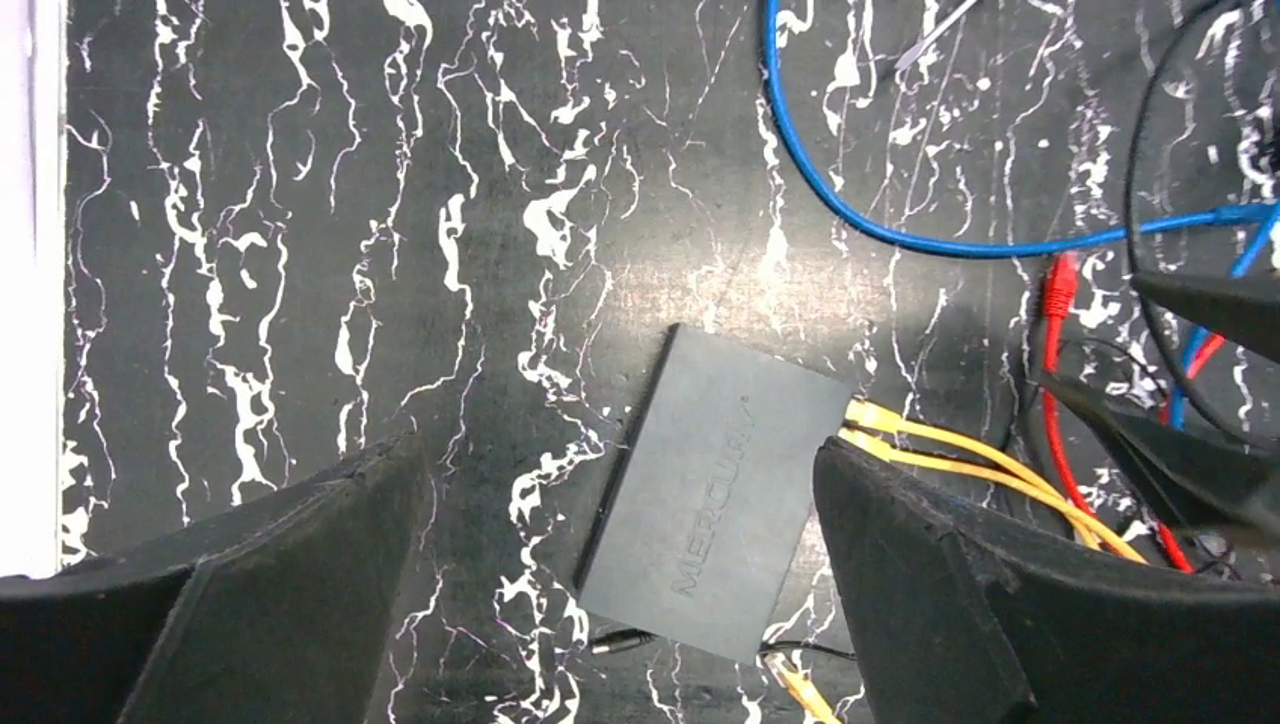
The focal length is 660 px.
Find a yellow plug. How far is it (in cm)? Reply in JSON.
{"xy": [868, 415], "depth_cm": 35.1}
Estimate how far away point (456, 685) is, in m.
0.360
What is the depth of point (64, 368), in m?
0.346
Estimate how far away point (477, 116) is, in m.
0.354
